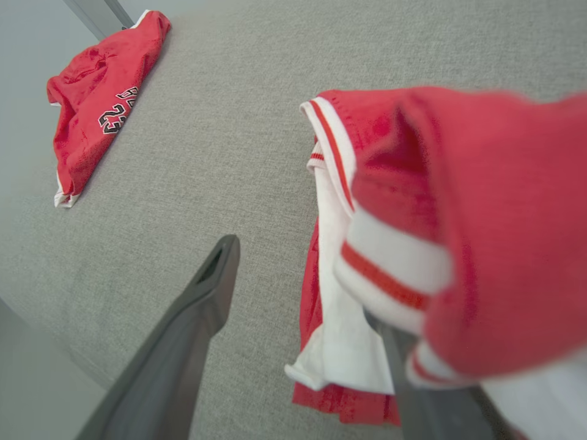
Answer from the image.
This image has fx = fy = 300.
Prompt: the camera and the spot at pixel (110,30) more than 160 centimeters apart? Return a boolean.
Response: False

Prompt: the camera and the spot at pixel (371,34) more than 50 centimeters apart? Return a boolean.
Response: False

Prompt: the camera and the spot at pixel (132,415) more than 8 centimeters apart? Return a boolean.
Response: False

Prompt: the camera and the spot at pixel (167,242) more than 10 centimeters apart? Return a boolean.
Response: True

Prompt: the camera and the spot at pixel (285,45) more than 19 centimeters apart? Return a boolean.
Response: True

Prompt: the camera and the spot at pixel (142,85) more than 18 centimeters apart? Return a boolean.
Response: True

